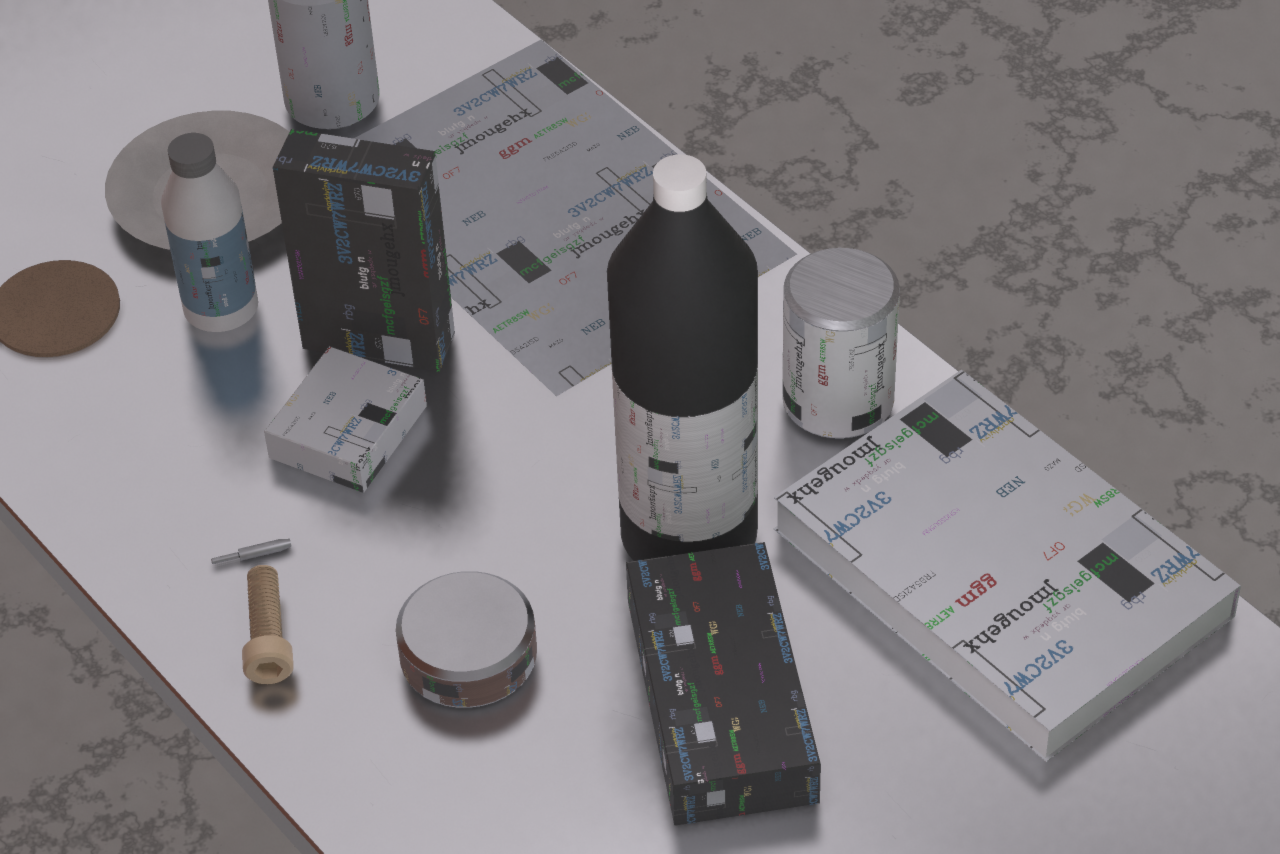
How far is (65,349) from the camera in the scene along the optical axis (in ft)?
6.609

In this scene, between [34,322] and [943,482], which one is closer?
[943,482]

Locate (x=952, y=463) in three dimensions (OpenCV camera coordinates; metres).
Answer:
(0.199, 0.023, 1.886)

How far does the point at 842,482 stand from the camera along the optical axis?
187.8 cm

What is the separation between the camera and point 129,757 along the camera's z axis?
2.941 m

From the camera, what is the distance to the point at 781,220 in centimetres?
342.4

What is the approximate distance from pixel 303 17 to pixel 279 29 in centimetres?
3.1

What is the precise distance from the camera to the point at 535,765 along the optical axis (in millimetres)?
1777

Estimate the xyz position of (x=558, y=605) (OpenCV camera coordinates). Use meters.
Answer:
(-0.051, 0.112, 1.859)

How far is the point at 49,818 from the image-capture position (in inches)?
113.97

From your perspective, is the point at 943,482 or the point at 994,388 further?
the point at 994,388

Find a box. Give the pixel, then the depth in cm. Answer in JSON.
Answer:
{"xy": [366, 248], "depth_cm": 192.2}

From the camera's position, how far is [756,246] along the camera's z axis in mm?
2067

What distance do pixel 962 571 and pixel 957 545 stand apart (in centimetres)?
2.1

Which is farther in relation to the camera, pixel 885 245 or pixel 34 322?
pixel 885 245

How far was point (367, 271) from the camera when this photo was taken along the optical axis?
1.939 metres

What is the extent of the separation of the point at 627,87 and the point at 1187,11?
69.9 centimetres

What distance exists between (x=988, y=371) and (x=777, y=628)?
150.7cm
